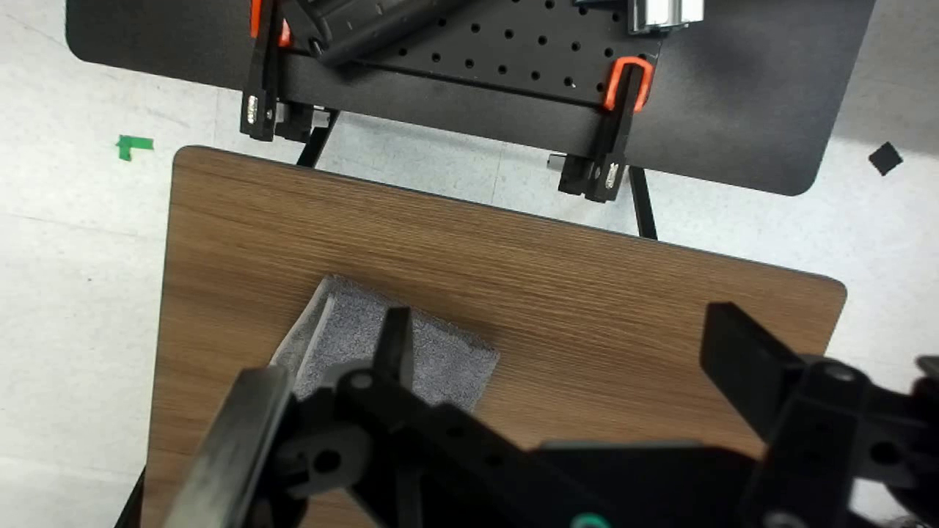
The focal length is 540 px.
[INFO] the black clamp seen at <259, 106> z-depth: 37.9 centimetres
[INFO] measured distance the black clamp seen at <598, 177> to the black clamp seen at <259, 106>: 24.6 centimetres
